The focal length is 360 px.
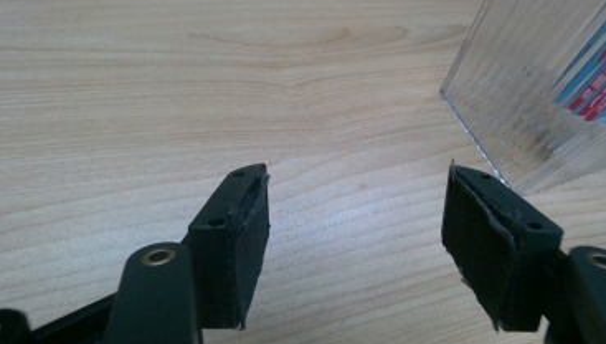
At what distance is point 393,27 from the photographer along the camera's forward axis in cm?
24.1

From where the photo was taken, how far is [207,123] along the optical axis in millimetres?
179

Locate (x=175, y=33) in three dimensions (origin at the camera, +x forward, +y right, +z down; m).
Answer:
(0.210, -0.073, -0.080)

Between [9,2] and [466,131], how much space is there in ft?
0.866

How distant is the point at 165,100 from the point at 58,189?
0.204 feet

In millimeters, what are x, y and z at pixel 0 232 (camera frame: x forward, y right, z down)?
(140, -113, 23)

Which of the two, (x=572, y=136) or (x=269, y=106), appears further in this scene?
(x=269, y=106)

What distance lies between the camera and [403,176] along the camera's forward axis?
177 mm

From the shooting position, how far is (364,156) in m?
0.180

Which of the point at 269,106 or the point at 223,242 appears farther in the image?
the point at 269,106

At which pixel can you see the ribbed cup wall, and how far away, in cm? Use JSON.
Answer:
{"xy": [568, 81], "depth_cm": 13.5}

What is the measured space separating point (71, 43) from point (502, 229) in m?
0.221

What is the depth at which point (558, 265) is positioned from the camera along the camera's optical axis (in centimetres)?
6.5

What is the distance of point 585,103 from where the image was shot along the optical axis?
131 mm

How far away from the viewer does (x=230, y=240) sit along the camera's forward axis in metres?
0.071

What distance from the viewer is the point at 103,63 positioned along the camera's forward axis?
7.54 inches

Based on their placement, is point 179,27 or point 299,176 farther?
point 179,27

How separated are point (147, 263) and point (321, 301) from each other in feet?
0.292
